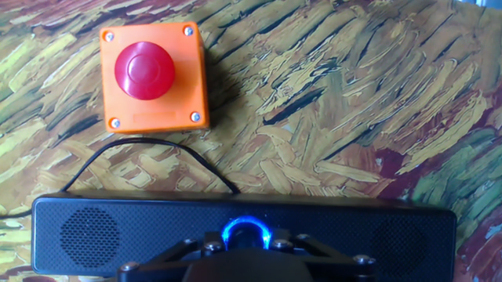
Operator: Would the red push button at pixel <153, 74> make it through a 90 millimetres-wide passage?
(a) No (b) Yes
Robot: (b)
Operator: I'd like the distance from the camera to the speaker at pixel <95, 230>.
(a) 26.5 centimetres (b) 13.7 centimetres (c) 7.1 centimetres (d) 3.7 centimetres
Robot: (a)
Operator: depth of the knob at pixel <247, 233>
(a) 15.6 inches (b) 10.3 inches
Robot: (b)
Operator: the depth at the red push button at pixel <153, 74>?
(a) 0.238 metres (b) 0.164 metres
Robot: (a)
